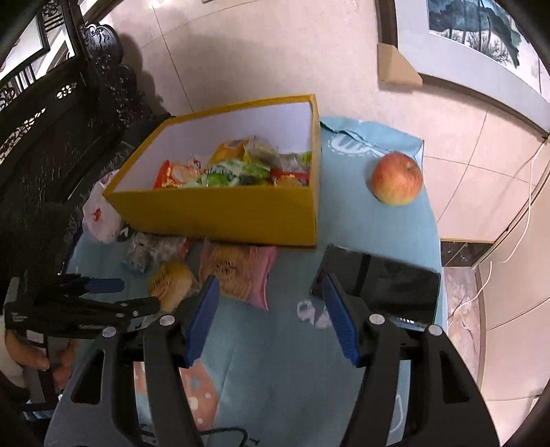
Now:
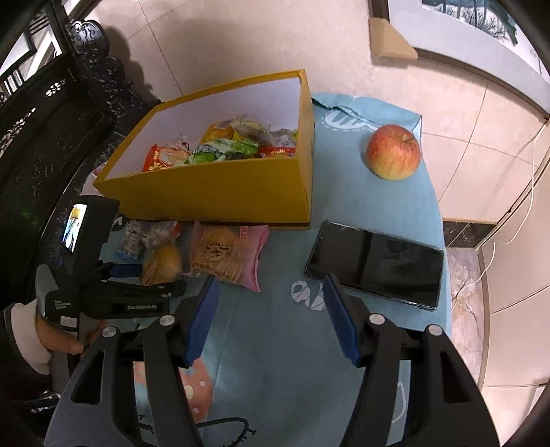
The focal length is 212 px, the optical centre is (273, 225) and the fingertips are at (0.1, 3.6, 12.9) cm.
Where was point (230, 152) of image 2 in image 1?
[243, 175]
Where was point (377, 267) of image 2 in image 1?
[375, 285]
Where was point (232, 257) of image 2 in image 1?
[241, 276]
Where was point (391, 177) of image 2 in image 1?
[393, 204]
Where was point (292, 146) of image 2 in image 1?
[301, 171]
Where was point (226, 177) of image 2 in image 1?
[239, 200]
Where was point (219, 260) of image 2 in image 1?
[228, 278]
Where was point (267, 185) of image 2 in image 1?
[279, 210]
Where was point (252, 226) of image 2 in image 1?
[261, 246]
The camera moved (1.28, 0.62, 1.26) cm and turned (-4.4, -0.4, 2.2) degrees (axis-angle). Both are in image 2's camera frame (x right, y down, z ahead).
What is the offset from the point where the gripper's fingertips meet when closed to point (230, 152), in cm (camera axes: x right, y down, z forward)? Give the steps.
Match in image 1: (243, 175)
Lens distortion: too large to triangulate
Estimated depth ≈ 23.6 cm
Right of the camera ≈ -5.0 cm
Down from the camera ≈ -8.6 cm
Offset = (right, down, depth) − fingertips = (-5.0, -8.6, 23.6) − (0.1, 3.6, 12.9) = (-5.1, -12.2, 10.7) cm
If I closed now, would that point be between the fingertips? no
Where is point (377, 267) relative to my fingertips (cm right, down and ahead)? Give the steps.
Match in image 1: (375, 285)
Lens distortion: too large to triangulate
Estimated depth ≈ 20.9 cm
Right of the camera ≈ 11.4 cm
Down from the camera ≈ 4.6 cm
Offset = (right, down, depth) − fingertips = (11.4, 4.6, 20.9) − (0.1, 3.6, 12.9) = (11.3, 1.0, 8.0) cm
If I closed now, would that point be between the fingertips? no
